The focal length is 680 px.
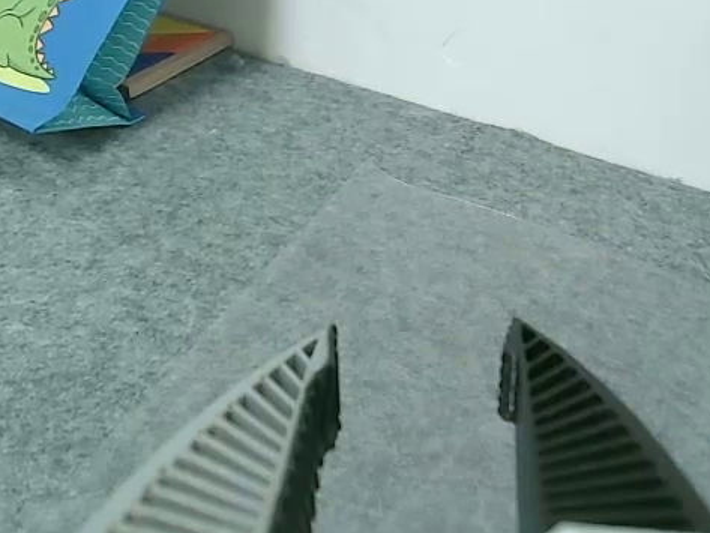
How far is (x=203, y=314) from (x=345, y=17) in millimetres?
264

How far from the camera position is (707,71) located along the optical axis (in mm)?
395

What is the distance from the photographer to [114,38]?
1.259 feet

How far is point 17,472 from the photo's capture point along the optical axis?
0.244m

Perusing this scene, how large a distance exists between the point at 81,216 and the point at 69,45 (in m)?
0.100

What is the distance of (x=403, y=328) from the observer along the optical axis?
313 millimetres

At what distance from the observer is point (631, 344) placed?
319 mm

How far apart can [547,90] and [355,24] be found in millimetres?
143

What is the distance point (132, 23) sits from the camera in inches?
15.26

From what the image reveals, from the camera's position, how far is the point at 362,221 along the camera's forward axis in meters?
0.373

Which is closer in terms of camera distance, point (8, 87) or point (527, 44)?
point (8, 87)

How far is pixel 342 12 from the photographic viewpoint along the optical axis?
0.473 metres

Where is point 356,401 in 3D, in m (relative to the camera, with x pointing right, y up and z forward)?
(0.001, -0.055, 0.279)

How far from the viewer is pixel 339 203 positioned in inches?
15.07

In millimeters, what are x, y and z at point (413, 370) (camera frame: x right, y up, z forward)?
(25, -45, 295)

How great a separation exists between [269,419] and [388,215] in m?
0.281

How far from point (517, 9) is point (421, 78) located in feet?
0.272

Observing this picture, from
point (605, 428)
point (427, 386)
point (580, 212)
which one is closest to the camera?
point (605, 428)

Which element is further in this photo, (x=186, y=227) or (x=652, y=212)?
(x=652, y=212)

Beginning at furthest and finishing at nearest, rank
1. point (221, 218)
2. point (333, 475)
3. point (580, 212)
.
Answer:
point (580, 212), point (221, 218), point (333, 475)

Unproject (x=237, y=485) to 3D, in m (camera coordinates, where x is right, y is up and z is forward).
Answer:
(-0.015, -0.029, 0.091)

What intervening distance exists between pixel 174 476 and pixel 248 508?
12 millimetres

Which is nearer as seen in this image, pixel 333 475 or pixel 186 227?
pixel 333 475
